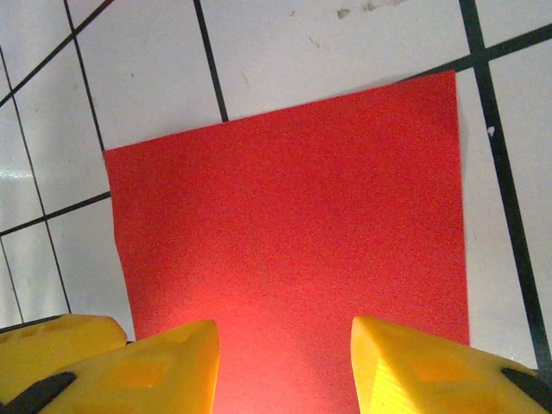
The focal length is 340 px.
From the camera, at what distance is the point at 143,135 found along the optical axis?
0.618ft

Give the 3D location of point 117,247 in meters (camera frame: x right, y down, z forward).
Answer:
(-0.102, 0.024, 0.219)

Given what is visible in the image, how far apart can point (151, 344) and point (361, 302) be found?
0.086 metres

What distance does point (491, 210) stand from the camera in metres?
0.106

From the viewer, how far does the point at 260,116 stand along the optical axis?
0.478 feet

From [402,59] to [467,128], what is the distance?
31 mm

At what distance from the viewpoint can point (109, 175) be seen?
0.211 m

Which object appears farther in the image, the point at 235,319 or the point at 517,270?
the point at 235,319

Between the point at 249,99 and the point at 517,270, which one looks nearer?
the point at 517,270

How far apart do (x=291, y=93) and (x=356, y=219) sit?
56 millimetres

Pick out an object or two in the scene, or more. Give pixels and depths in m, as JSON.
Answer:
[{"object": "paper", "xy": [285, 216], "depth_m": 0.147}]

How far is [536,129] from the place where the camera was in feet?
0.318

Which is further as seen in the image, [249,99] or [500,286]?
[249,99]

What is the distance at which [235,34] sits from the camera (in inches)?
5.74

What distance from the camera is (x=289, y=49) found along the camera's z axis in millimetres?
134

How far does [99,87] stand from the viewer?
203 millimetres

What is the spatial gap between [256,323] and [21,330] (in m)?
0.114

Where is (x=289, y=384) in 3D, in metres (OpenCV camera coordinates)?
(0.006, 0.082, 0.161)
